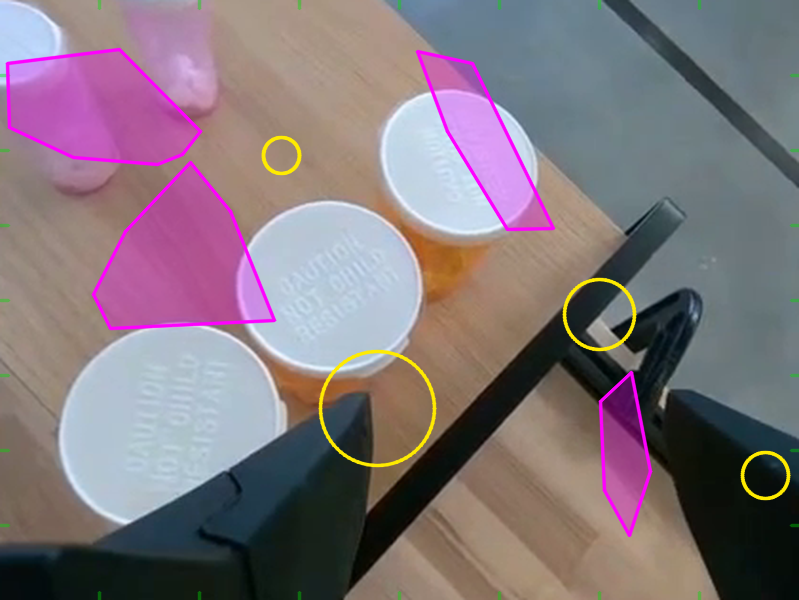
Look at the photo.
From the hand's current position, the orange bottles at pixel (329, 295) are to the left.
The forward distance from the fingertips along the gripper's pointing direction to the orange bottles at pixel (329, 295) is 47 mm.
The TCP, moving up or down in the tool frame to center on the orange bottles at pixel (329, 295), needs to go 6 mm up.
